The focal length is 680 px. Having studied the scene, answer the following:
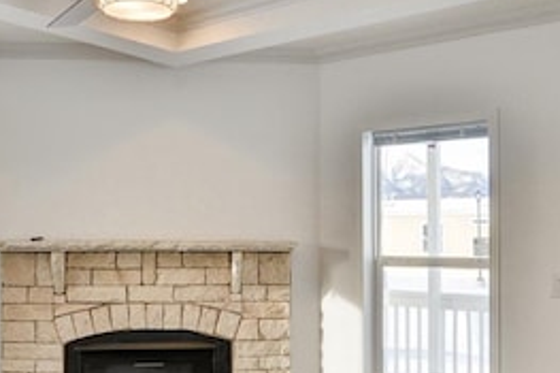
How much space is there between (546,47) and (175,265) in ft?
7.83

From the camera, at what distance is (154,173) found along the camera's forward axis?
419cm

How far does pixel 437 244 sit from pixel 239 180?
1.26 metres

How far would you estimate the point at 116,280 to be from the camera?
13.2 feet

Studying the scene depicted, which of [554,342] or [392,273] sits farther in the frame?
[392,273]

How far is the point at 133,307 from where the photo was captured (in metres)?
4.04

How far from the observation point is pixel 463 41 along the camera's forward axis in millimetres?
3821

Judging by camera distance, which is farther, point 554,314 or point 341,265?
point 341,265

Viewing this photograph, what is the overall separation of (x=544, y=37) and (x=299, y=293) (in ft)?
6.61

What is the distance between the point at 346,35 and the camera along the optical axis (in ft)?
12.8

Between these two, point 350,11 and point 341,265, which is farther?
point 341,265

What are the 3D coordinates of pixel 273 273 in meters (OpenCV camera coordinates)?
(-0.04, 0.55, 4.17)

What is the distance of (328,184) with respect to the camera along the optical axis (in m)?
4.27

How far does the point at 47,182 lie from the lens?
4.09 m

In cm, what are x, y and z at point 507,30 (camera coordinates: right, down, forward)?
(120, -81, 368)

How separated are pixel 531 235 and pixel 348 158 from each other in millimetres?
1171

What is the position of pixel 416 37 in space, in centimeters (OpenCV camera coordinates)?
(77, -84, 393)

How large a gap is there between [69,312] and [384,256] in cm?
193

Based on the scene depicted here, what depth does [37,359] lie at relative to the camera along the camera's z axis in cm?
395

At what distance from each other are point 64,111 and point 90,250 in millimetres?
876

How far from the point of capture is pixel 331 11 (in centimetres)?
333
